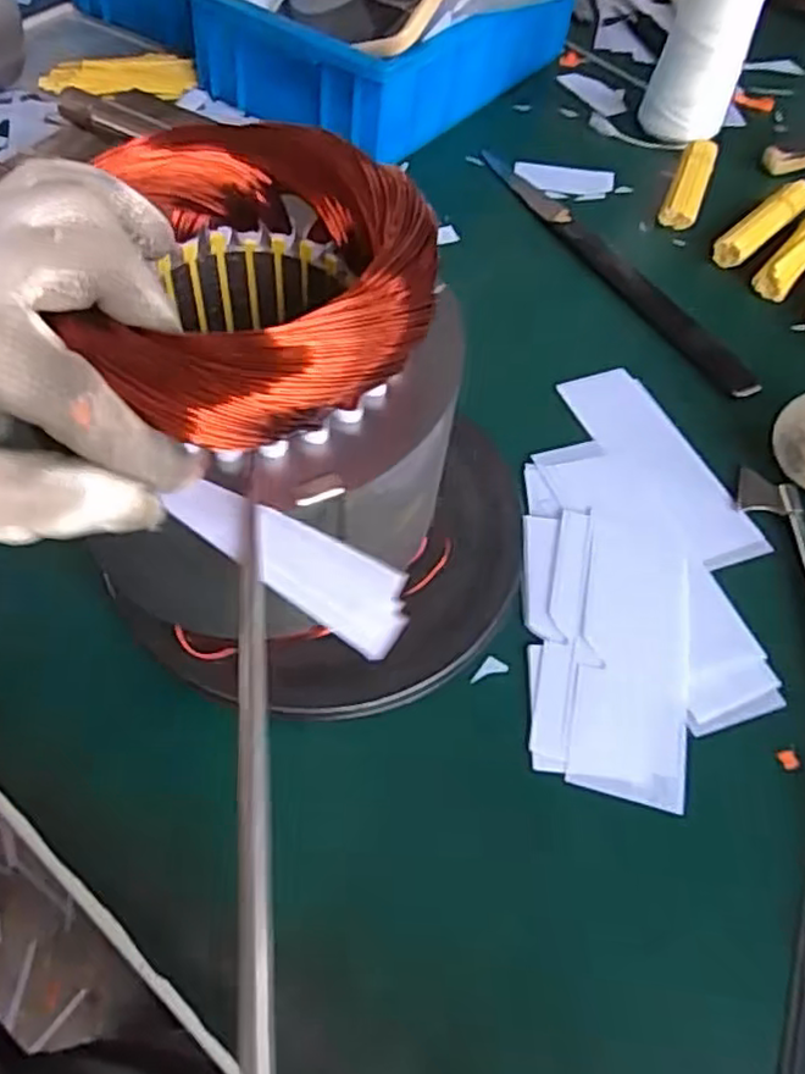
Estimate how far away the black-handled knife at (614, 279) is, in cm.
50.8
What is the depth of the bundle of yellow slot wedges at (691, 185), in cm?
55.0
